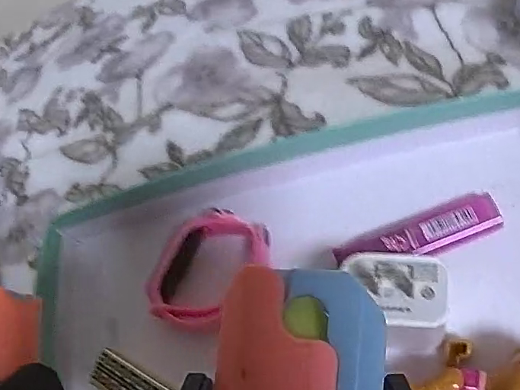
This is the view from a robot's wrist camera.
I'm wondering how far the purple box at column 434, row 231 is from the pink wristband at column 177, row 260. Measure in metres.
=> 0.125 m
